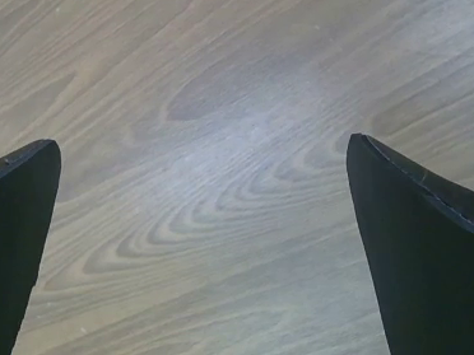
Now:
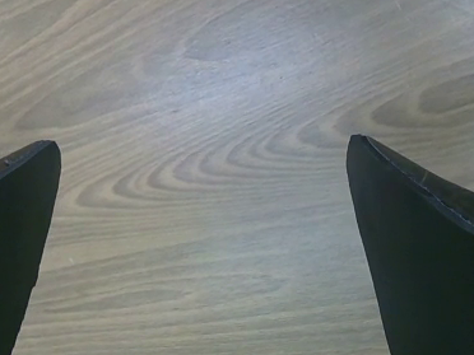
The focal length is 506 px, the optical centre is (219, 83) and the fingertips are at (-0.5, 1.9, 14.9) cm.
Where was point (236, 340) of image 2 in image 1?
out of view
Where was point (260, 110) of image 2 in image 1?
[239, 156]
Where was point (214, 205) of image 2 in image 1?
[209, 251]
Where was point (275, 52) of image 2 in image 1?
[245, 104]
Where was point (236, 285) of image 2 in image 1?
[239, 326]
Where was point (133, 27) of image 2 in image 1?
[120, 100]
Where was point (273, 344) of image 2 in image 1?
out of view
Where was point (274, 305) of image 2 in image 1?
[277, 340]
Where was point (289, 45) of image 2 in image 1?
[256, 95]
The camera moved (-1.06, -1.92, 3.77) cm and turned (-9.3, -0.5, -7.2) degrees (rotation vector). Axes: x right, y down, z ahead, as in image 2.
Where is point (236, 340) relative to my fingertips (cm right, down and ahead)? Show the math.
In image 1: out of view, so can't triangulate
Depth by eye ≈ 30.3 cm
Right of the camera = (x − centre x) × depth ÷ focal length = (236 − 219) × 30.3 ÷ 506 = 1.0 cm
Down from the camera = (y − centre y) × depth ÷ focal length = (340 − 83) × 30.3 ÷ 506 = 15.4 cm
Offset = (right, down, depth) − fingertips = (1.0, 15.4, 30.3) − (-0.5, 1.9, 14.9) = (1.5, 13.5, 15.4) cm
If I closed now, would that point be between the fingertips? no
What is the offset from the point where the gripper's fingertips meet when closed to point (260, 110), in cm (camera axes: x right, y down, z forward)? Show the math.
In image 1: (239, 156)
Lens distortion: small
With the camera's turn undone = (239, 156) rotated by (9.3, 0.5, 7.2) degrees = (239, 76)
Disparity in y = 76 − 110 = -34 px
Pixels from centre = 76 − 83 = -7 px
Depth = (focal length × move down − pixels from centre × move ahead) ÷ disparity = (506 × (-1.92) − (-7) × 3.77) ÷ (-34) = (-971.52 − (-26.39)) ÷ (-34) = -945.13 ÷ (-34) = 27.8 cm
Right of the camera = (x − centre x) × depth ÷ focal length = (260 − 219) × 27.8 ÷ 506 = 2.3 cm
Down from the camera = (y − centre y) × depth ÷ focal length = (110 − 83) × 27.8 ÷ 506 = 1.5 cm
Offset = (right, down, depth) − fingertips = (2.3, 1.5, 27.8) − (-0.5, 1.9, 14.9) = (2.8, -0.4, 12.9) cm
If I closed now, would that point be between the fingertips? no
